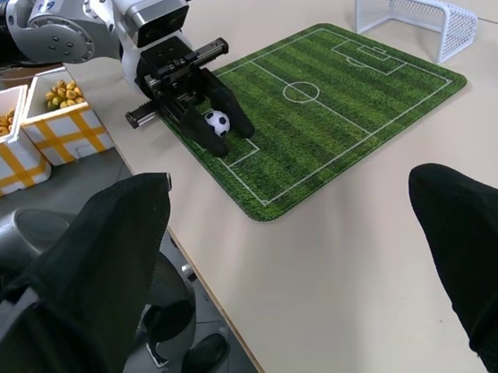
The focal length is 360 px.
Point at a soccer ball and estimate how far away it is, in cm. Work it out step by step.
Position in the image: (217, 118)
Edges: (211, 111), (227, 131)
Size in pixels = √((227 − 211)² + (131 − 111)²) = 26 px
True size ≈ 2.1 cm
Distance = focal length × true size / size in pixels = 360 × 2.1 / 26 = 29.1 cm
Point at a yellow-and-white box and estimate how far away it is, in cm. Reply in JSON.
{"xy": [70, 133], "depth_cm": 143.3}
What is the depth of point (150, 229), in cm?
8.8
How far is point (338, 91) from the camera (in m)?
0.332
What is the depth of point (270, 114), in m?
0.321
